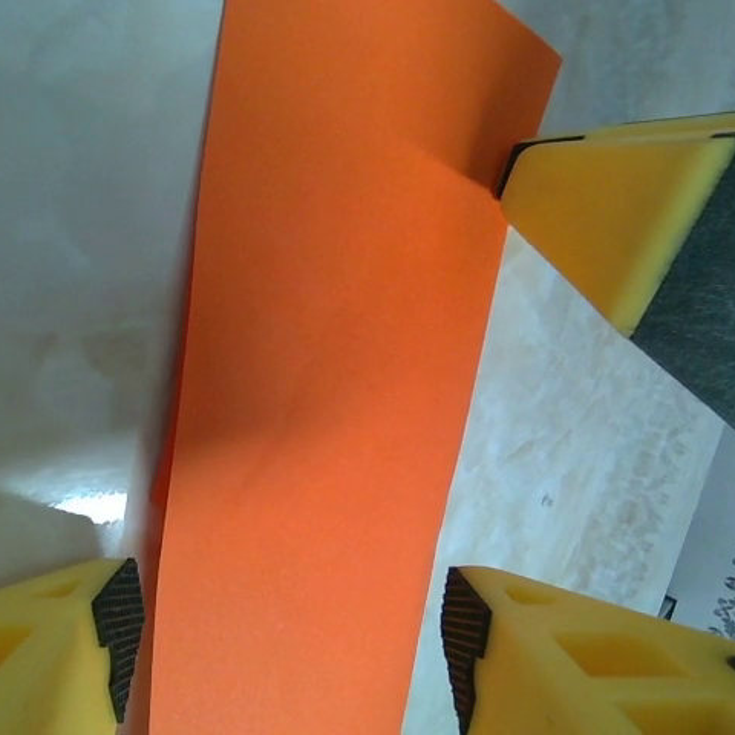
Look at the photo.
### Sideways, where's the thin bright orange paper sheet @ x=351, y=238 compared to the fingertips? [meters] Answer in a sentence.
The lateral offset of the thin bright orange paper sheet @ x=351, y=238 from the gripper fingertips is 0.011 metres to the right.

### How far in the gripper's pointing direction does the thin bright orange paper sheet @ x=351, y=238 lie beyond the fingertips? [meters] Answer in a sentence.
Measured along the approach axis, the fingertips are short of the thin bright orange paper sheet @ x=351, y=238 by 0.045 metres.

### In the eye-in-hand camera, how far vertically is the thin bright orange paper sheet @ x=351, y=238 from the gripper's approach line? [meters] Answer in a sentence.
The TCP, moving up or down in the tool frame to center on the thin bright orange paper sheet @ x=351, y=238, needs to go 0.045 metres up.

